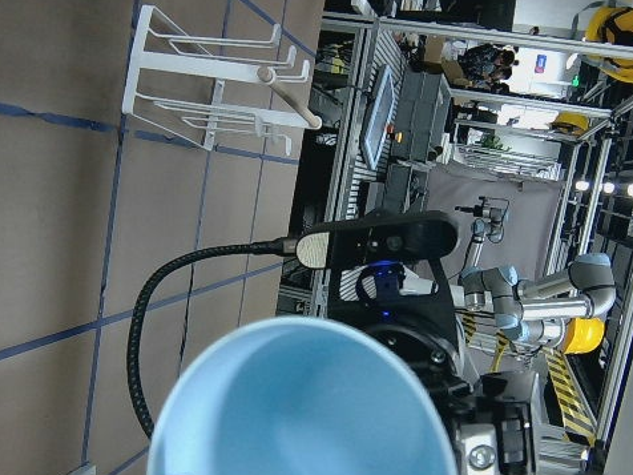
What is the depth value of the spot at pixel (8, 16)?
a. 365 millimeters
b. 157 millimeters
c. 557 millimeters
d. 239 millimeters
c.
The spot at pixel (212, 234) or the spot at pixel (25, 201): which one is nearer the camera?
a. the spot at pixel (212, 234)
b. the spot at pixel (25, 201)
b.
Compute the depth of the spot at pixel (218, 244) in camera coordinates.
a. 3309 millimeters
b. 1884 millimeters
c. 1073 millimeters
c.
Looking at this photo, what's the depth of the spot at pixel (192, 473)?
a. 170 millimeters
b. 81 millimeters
a.
